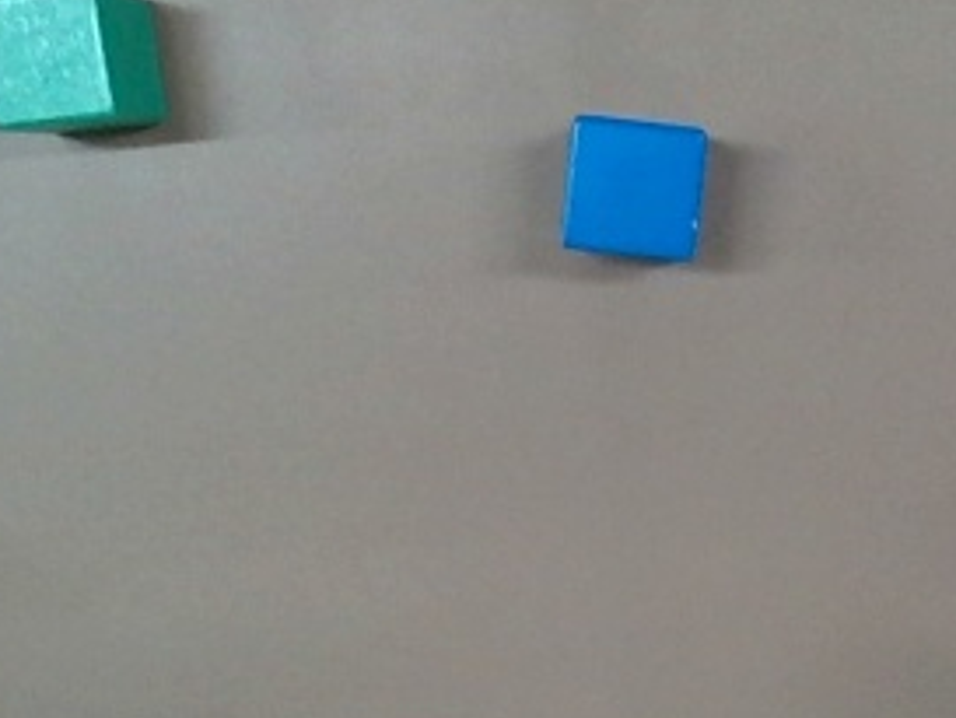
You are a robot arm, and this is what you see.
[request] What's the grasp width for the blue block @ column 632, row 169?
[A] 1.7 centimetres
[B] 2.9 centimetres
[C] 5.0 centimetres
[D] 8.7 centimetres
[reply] [C] 5.0 centimetres
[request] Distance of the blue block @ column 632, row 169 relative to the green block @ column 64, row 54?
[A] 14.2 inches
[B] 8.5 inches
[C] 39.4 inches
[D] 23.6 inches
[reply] [B] 8.5 inches
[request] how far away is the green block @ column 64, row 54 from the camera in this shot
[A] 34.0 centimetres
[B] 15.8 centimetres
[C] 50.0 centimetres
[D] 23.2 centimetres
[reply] [C] 50.0 centimetres
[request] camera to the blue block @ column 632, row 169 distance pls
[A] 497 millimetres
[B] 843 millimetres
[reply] [A] 497 millimetres
